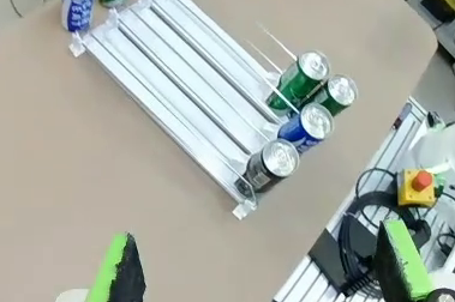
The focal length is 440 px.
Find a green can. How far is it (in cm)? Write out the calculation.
Position in the image: (336, 94)
Opposite edges: (325, 83), (347, 105)
Apparent size = sqrt((347 - 325)^2 + (105 - 83)^2) = 31 px
Physical size ≈ 4.5 cm
Distance = focal length * physical size / apparent size = 440 * 4.5 / 31 = 63.9 cm
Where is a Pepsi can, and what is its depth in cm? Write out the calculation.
Position in the image: (310, 128)
Opposite edges: (292, 141), (328, 111)
Apparent size = sqrt((328 - 292)^2 + (141 - 111)^2) = 47 px
Physical size ≈ 6.5 cm
Distance = focal length * physical size / apparent size = 440 * 6.5 / 47 = 60.9 cm
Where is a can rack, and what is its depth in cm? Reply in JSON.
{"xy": [190, 74], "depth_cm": 70.4}
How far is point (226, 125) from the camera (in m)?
0.686
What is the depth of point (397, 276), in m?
0.110
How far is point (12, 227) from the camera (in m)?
0.529
